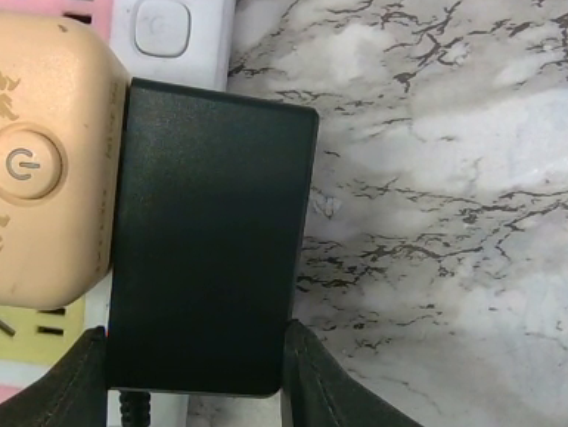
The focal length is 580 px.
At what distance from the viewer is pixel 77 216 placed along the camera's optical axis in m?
0.109

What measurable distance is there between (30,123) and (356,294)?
0.109m

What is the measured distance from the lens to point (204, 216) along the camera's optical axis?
5.11 inches

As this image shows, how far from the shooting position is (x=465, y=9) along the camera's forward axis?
0.170 meters

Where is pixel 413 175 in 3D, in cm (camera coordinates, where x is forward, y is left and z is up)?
(17.3, -3.7, 1.1)

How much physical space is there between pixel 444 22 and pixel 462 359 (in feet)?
0.313

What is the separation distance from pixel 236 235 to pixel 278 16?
8.8 centimetres

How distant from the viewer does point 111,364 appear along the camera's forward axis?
128 mm

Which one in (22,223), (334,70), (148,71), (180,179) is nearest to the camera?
(22,223)

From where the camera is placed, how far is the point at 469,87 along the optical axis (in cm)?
16.9

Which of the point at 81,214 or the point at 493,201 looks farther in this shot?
the point at 493,201

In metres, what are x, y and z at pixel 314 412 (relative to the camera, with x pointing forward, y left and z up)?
(0.097, -0.005, -0.034)

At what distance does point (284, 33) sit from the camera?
18.8cm

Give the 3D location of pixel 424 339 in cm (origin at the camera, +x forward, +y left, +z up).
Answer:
(17.1, -4.1, -3.7)

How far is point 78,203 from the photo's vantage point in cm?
10.9

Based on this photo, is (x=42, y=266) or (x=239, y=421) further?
(x=239, y=421)

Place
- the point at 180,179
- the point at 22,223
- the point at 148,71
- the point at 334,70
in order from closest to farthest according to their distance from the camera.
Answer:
the point at 22,223
the point at 180,179
the point at 148,71
the point at 334,70

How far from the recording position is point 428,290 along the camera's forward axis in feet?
0.562

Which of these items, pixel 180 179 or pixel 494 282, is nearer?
pixel 180 179

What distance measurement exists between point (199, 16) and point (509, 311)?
0.389 ft

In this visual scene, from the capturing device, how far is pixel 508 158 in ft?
0.542

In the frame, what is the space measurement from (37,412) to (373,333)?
0.112 meters
